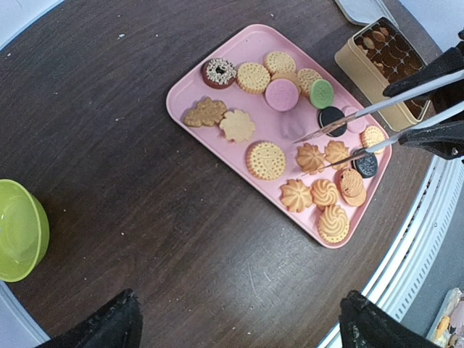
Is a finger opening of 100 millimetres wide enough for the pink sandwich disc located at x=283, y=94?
Yes
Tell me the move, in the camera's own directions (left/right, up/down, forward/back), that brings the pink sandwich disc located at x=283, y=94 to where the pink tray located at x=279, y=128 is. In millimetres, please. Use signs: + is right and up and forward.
[-6, -47, 6]
